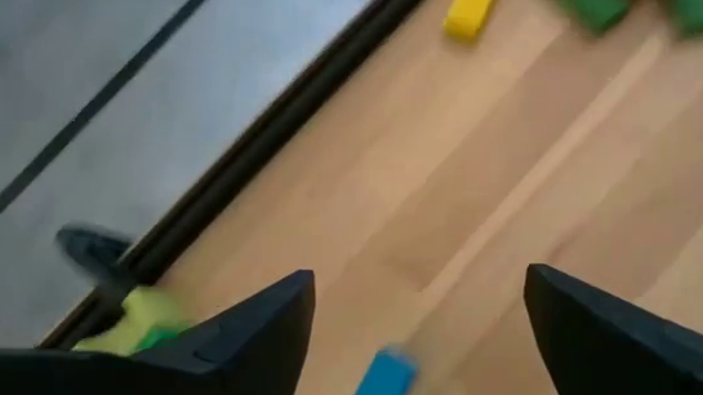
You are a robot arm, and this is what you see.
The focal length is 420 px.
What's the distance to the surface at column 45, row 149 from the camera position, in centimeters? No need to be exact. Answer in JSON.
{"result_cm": 155}
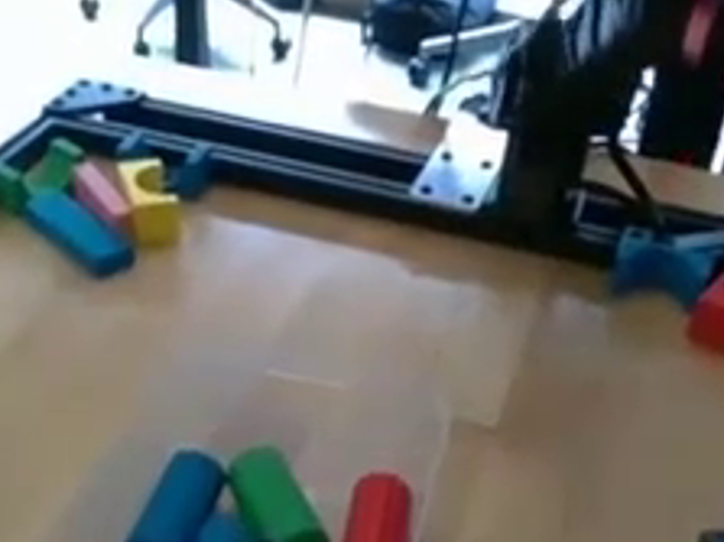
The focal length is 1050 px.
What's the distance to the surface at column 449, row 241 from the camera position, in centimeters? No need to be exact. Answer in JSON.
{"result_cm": 74}
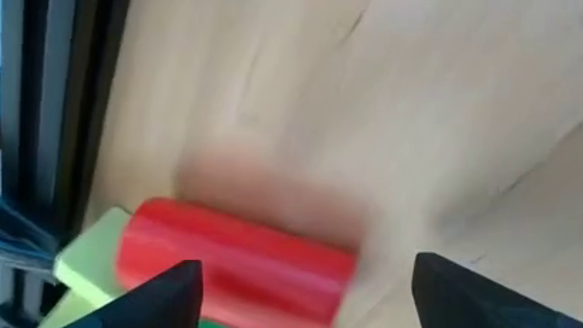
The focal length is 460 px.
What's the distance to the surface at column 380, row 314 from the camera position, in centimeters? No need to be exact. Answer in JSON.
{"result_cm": 14}
